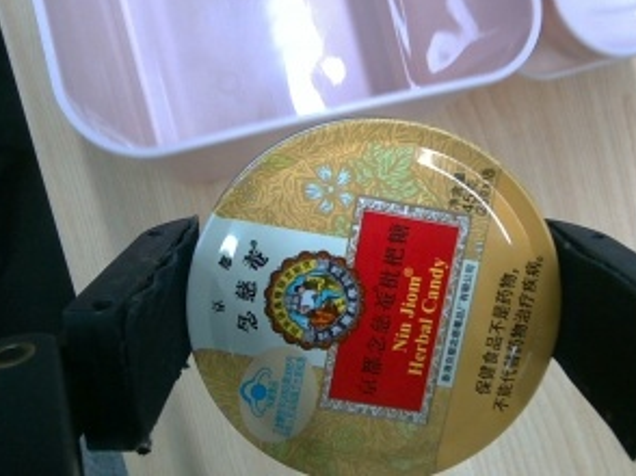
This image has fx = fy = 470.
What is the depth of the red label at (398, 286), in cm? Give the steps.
Actual size: about 3.4 cm
Endpoints: (376, 402), (411, 219)
Apparent size = sqrt((411 - 376)^2 + (402 - 219)^2) = 186 px
Distance from the camera = focal length * actual size / apparent size = 470 * 3.4 / 186 = 8.6 cm
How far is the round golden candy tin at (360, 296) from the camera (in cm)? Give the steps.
Actual size: about 6.6 cm
Endpoints: (189, 296), (559, 296)
Apparent size = 559 - 189 = 370 px
Distance from the camera = focal length * actual size / apparent size = 470 * 6.6 / 370 = 8.4 cm
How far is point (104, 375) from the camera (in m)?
0.066
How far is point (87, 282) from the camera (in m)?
0.251
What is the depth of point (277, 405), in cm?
8.5
